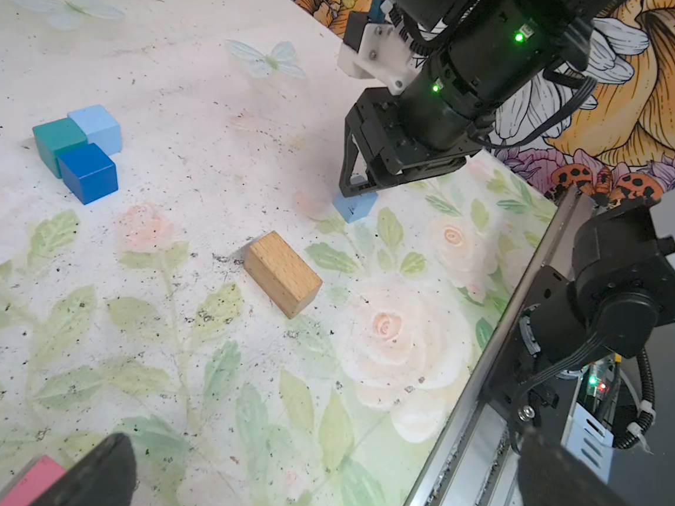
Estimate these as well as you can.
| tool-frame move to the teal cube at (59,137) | left 217mm, up 6mm, forward 263mm |
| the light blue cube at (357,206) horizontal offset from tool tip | right 32mm |
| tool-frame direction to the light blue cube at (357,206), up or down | down |
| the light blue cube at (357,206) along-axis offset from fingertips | 303mm |
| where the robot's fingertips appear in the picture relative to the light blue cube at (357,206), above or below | below |
